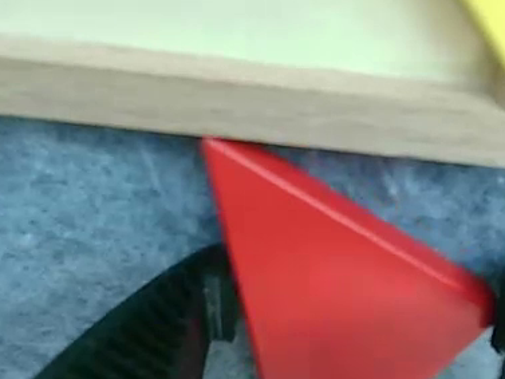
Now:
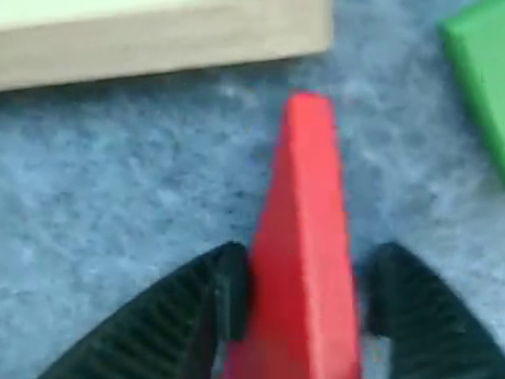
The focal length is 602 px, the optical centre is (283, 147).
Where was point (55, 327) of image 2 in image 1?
[34, 318]
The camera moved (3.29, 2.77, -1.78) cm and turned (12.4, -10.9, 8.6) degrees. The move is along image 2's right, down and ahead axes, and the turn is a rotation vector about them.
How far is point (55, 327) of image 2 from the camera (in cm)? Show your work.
Same point in image 1: (34, 318)
Lens distortion: small
Without the rotation = (34, 318) rotated by (-12.4, 10.9, -8.6) degrees = (182, 485)
Parallax in y = 485 - 327 = 158 px
Pixels from centre = 485 - 147 = 338 px
Depth = (focal length · move down - pixels from centre · move ahead) / parallax = (602 · 2.77 - 338 · (-1.78)) / 158 = (1667.54 - (-601.64)) / 158 = 2269.18 / 158 = 14.4 cm
